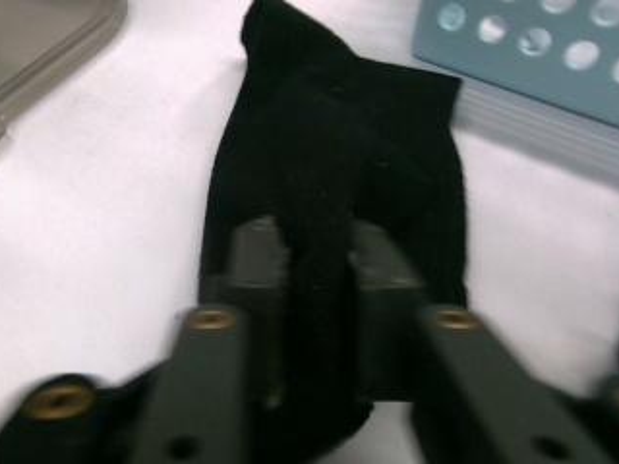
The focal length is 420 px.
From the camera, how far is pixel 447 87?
0.16 meters

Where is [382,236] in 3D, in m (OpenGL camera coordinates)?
(0.015, -0.001, -0.092)

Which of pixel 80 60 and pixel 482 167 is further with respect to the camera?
pixel 80 60

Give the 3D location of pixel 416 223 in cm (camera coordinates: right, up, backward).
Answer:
(2.8, 0.2, -11.2)

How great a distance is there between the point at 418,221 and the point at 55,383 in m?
0.09

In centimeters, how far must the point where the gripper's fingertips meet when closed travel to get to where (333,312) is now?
3.2

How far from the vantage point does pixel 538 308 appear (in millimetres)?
120

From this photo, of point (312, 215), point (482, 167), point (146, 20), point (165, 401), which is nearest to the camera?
point (165, 401)

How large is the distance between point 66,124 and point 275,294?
130 millimetres

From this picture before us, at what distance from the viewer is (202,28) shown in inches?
7.52

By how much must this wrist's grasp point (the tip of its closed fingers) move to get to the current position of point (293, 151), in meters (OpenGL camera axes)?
(-0.004, 0.029, -0.003)

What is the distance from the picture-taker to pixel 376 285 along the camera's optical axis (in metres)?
0.07

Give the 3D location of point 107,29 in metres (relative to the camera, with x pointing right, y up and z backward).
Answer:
(-0.092, 0.093, -0.184)

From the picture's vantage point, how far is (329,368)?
81mm

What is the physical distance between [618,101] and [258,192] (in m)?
0.13

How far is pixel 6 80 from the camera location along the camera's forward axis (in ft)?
0.53

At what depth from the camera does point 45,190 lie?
135 millimetres

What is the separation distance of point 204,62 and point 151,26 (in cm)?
4.0

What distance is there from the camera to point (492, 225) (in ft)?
0.44

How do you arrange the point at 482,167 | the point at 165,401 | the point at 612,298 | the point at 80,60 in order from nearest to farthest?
the point at 165,401 → the point at 612,298 → the point at 482,167 → the point at 80,60

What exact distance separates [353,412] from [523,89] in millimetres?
141

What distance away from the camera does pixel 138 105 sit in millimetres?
160

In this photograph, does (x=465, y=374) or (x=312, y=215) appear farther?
(x=312, y=215)

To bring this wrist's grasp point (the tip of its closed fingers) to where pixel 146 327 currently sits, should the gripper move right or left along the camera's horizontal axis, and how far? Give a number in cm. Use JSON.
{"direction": "left", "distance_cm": 4.3}

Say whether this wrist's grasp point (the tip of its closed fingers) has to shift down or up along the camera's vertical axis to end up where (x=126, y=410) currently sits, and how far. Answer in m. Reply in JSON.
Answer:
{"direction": "down", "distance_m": 0.018}

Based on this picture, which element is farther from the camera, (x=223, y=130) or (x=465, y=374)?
(x=223, y=130)

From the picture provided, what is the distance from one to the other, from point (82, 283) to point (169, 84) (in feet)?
0.30
